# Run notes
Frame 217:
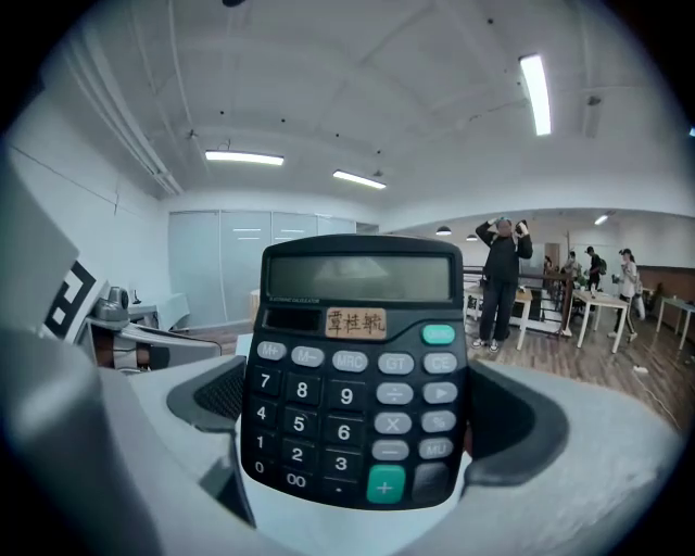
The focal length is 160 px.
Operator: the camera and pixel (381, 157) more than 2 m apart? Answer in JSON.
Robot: {"result": true}
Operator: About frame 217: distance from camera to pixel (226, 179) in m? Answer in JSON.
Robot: {"result_m": 2.55}
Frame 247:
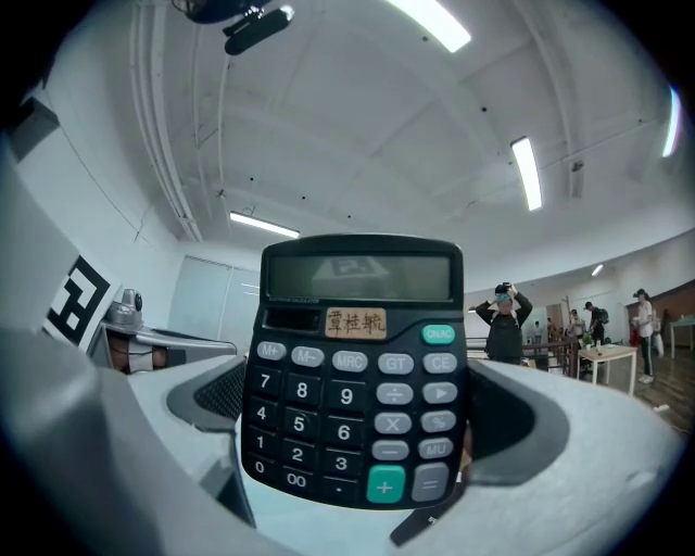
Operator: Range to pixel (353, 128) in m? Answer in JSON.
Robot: {"result_m": 1.71}
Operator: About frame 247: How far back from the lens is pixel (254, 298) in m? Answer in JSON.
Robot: {"result_m": 3.11}
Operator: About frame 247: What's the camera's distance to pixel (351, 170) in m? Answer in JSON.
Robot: {"result_m": 2.37}
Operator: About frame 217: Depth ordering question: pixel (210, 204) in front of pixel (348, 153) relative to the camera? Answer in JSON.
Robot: {"result": true}
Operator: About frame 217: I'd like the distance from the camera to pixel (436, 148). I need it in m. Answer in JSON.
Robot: {"result_m": 2.74}
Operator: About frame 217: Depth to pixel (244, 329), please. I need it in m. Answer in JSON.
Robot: {"result_m": 2.74}
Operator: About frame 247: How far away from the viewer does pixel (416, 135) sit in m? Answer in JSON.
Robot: {"result_m": 1.67}
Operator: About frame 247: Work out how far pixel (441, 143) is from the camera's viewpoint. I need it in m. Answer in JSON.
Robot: {"result_m": 1.70}
